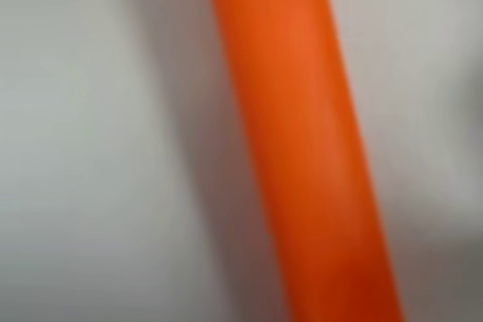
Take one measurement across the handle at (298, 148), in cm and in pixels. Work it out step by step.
Actual size ≈ 1.4 cm
Endpoints: (251, 160), (359, 135)
Size in pixels = sqrt((359 - 251)^2 + (160 - 135)^2) = 111 px
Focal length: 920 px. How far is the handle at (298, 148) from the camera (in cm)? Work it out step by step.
Depth = focal length * actual size / size in pixels = 920 * 1.4 / 111 = 11.6 cm
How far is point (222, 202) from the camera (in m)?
0.124
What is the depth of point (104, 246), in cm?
12.3
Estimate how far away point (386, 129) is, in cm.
12.6
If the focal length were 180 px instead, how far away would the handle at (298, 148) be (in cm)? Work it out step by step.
Depth = focal length * actual size / size in pixels = 180 * 1.4 / 111 = 2.3 cm
